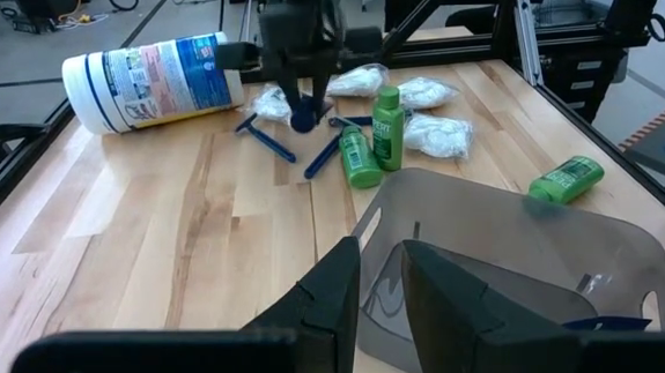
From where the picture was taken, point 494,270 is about 326 millimeters away.
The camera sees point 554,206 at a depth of 273 millimeters.
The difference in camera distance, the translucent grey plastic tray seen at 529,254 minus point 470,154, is -153 millimeters.
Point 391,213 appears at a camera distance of 326 millimeters.
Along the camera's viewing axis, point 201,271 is 351 millimeters out.
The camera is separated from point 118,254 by 374 millimeters.
